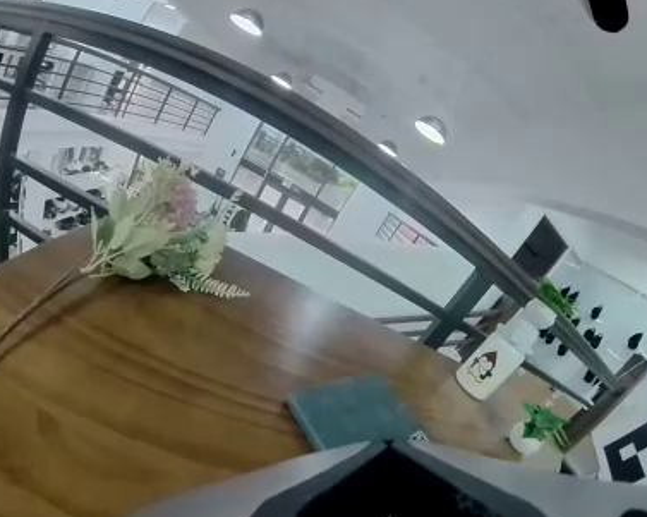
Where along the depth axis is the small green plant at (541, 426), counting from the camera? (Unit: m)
~0.260m
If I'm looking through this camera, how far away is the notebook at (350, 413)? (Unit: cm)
~22.0cm
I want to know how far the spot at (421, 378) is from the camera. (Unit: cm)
~37.3cm
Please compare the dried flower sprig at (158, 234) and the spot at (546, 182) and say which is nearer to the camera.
the dried flower sprig at (158, 234)
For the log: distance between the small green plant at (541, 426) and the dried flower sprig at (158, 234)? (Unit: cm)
~57.1cm
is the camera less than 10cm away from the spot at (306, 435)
no
